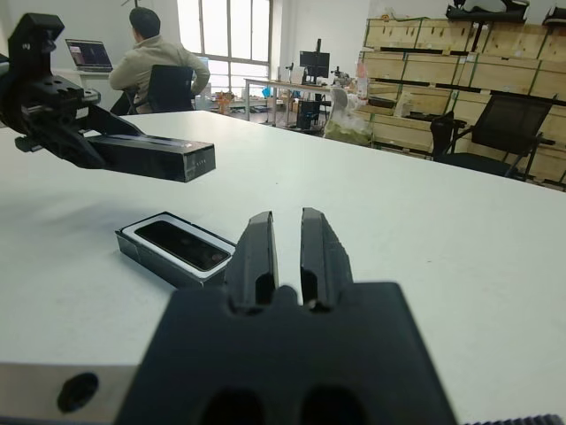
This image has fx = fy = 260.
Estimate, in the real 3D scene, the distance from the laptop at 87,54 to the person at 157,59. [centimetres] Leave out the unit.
102
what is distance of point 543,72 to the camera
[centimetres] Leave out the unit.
193
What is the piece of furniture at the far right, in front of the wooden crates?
A black office chair.
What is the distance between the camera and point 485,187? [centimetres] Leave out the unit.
46
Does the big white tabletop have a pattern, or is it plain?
It's plain.
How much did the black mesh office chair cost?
Can't tell from the photo.
